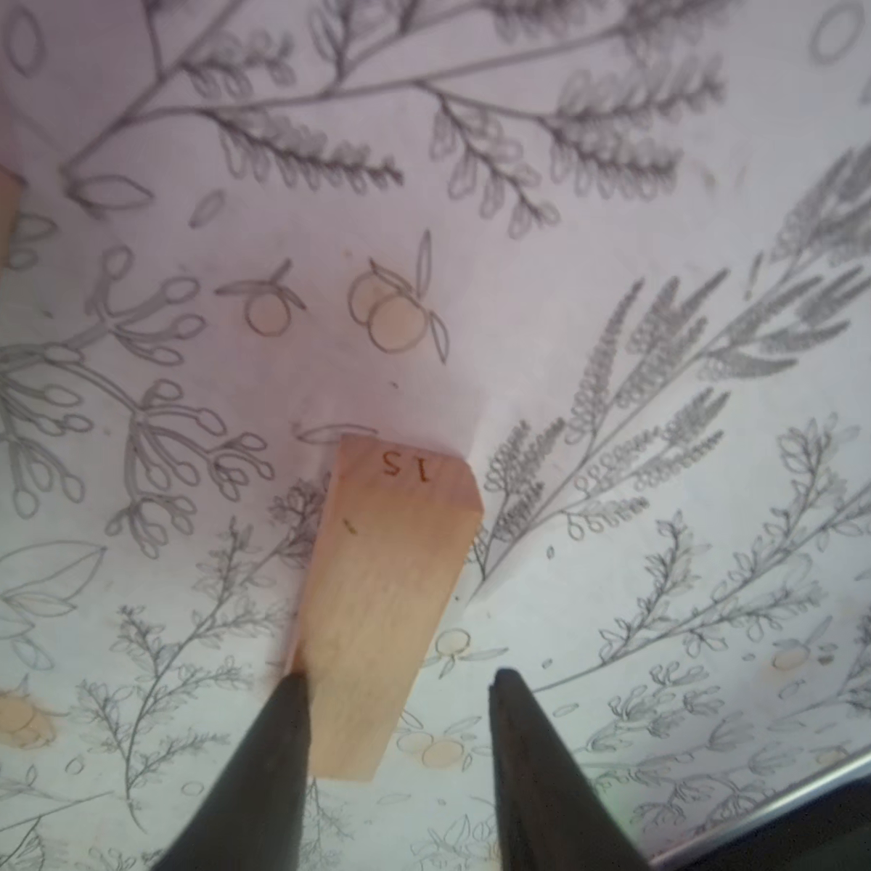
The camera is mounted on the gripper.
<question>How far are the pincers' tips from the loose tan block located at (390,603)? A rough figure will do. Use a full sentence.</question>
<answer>The separation between the fingertips and the loose tan block located at (390,603) measures 23mm.</answer>
